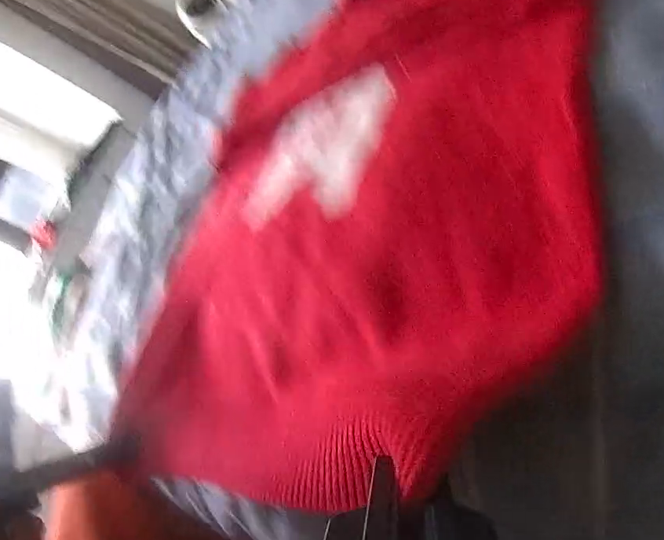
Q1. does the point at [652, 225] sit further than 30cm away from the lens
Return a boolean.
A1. false

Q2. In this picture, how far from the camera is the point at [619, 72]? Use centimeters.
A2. 16.8

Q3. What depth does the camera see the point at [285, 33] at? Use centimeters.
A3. 67.0

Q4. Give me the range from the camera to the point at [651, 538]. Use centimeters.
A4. 11.0

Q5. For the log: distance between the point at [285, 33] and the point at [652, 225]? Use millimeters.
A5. 658

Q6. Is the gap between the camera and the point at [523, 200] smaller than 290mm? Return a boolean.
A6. true

